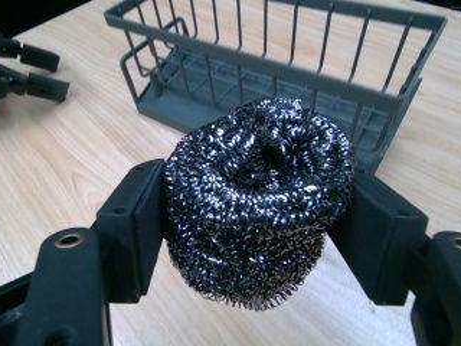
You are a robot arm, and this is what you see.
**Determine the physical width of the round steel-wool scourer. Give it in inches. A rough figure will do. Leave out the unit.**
2

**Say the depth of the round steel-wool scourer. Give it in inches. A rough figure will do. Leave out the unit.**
3

